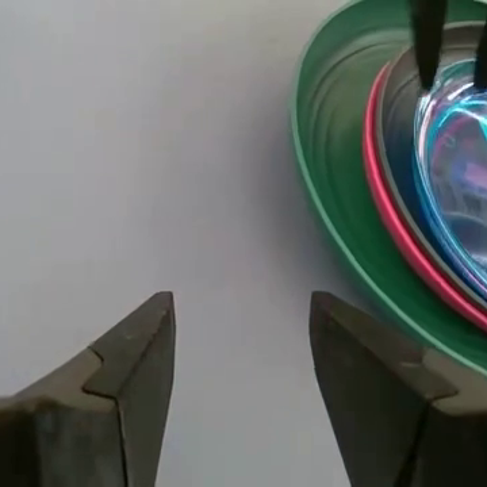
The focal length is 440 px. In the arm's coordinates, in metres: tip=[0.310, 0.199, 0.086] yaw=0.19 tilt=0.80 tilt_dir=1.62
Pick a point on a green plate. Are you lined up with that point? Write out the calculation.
Green plate: pixel (363, 34)
Going straight down, the gripper lands at: (192, 379)
Error right in the picture ≈ 0.098 m
Error up in the picture ≈ 0.201 m
Picture right, in the arm's axes = (cos(yaw), sin(yaw)) = (cos(0.19), sin(0.19)) = (0.982, 0.189)
Picture up, in the arm's axes = (-sin(yaw), cos(yaw)) = (-0.189, 0.982)
Move = error right × picture right + error up × picture up = 0.098 × (0.982, 0.189) + 0.201 × (-0.189, 0.982) = (0.058, 0.216) m
New position = tip + move = (0.310, 0.199) + (0.058, 0.216) = (0.368, 0.415) m
Distance to move = √(0.058² + 0.216²) = 0.224 m
Lined up (within 0.02 m)? 0.224 ≥ 0.02, so no
